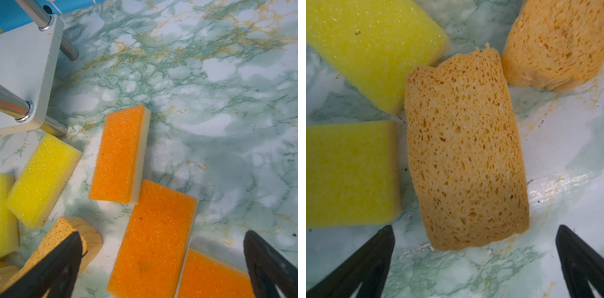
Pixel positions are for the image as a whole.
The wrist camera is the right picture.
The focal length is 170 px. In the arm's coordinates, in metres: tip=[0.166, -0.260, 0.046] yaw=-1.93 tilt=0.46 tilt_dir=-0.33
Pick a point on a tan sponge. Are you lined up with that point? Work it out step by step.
Tan sponge: pixel (465, 154)
Where the gripper would land: (472, 226)
Offset right in the picture ~ -0.005 m
Offset up in the picture ~ 0.041 m
Picture right, in the arm's axes = (cos(yaw), sin(yaw)) = (cos(-1.93), sin(-1.93)) = (-0.352, -0.936)
Picture up, in the arm's axes = (-sin(yaw), cos(yaw)) = (0.936, -0.352)
Move = offset right * picture right + offset up * picture up = -0.005 * (-0.352, -0.936) + 0.041 * (0.936, -0.352) = (0.040, -0.010) m
New position = tip + move = (0.166, -0.260) + (0.040, -0.010) = (0.206, -0.270) m
Distance to move = sqrt(0.040**2 + (-0.010)**2) = 0.041 m
Lined up (within 0.02 m)? 0.041 >= 0.02, so no
